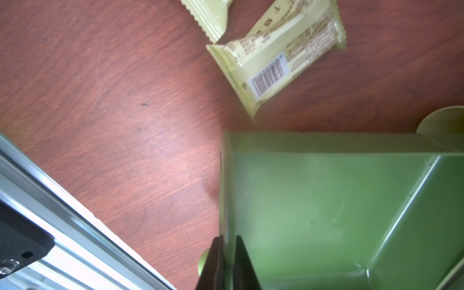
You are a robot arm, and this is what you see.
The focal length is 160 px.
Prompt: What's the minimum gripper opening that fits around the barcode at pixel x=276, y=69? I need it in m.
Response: 0.012 metres.

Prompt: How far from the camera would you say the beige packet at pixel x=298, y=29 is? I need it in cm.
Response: 9.6 centimetres.

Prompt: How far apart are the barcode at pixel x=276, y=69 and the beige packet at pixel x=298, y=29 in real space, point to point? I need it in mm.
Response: 23 millimetres.

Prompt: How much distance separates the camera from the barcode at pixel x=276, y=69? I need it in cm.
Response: 10.6 centimetres.

